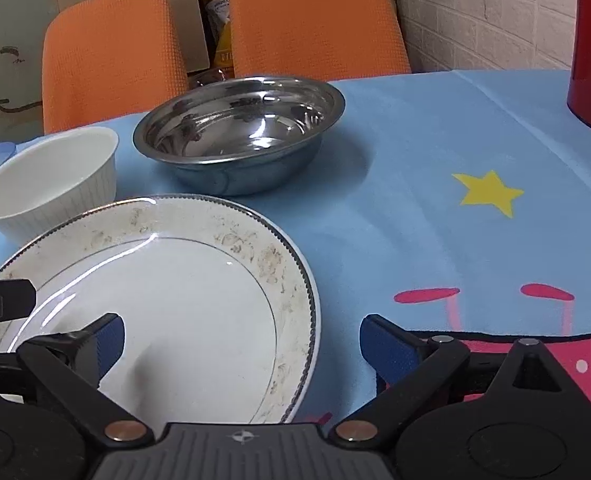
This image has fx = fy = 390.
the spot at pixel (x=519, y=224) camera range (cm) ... 20
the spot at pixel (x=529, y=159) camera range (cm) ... 25
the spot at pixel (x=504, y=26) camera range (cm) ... 55
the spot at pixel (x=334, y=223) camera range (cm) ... 22
